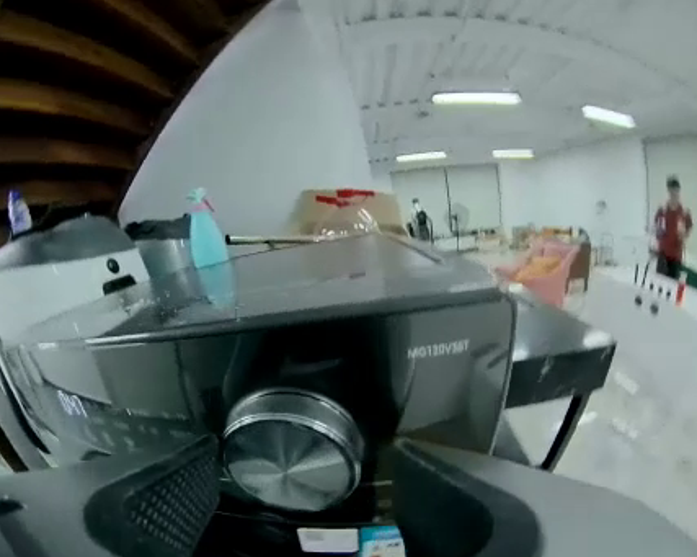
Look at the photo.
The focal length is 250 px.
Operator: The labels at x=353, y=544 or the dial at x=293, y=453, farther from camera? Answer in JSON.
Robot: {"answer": "labels"}
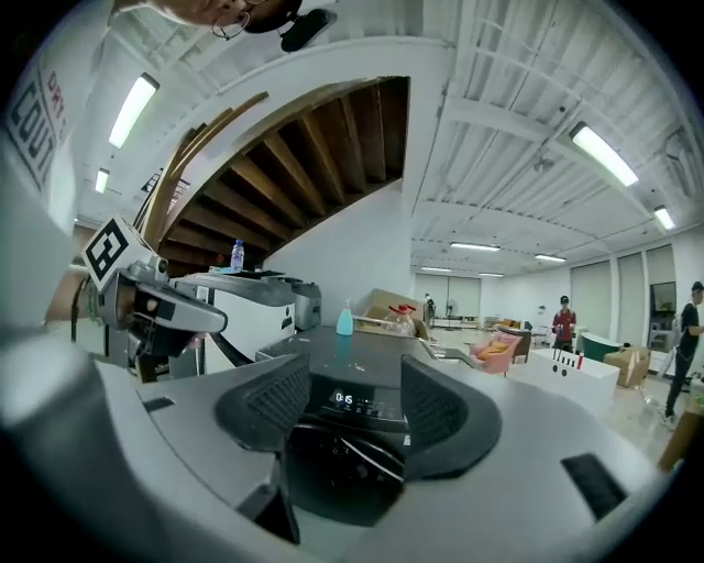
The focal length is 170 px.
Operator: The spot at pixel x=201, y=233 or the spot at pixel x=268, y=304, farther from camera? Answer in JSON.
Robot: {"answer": "spot at pixel x=201, y=233"}
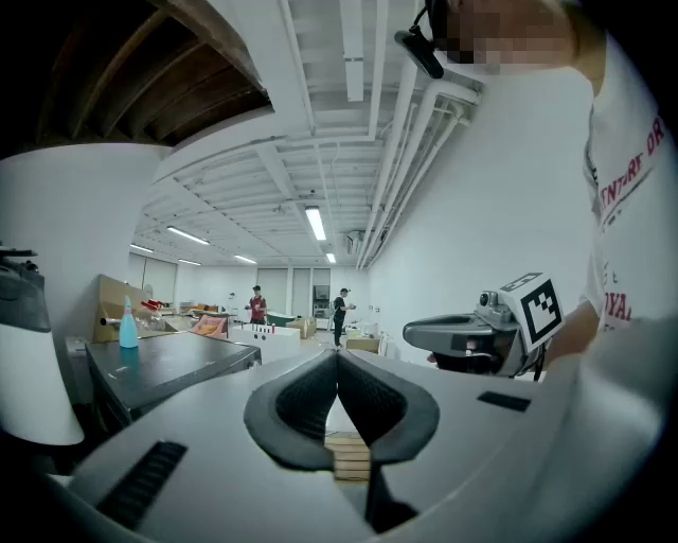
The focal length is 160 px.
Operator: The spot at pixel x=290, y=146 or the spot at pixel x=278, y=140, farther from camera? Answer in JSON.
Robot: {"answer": "spot at pixel x=290, y=146"}
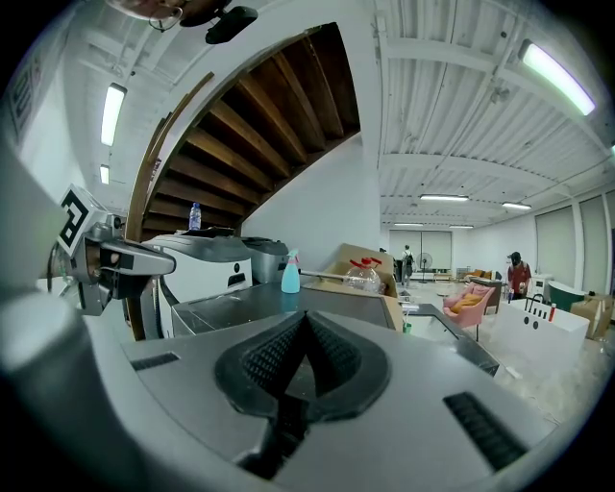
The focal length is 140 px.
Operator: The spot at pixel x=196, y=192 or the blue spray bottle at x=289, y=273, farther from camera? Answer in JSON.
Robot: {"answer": "spot at pixel x=196, y=192"}
